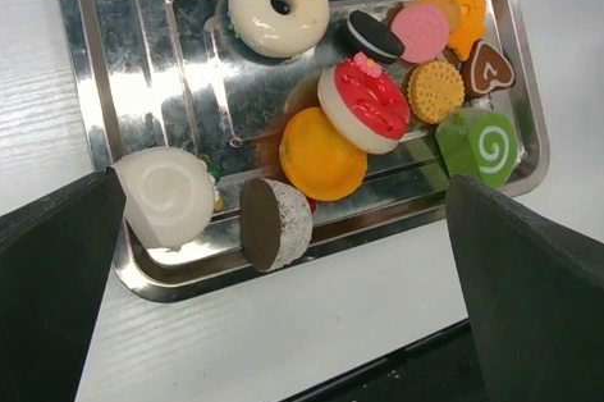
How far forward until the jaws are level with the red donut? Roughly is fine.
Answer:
0.15m
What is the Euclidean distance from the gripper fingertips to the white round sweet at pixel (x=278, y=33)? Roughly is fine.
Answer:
0.22m
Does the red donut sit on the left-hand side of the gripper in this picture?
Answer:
No
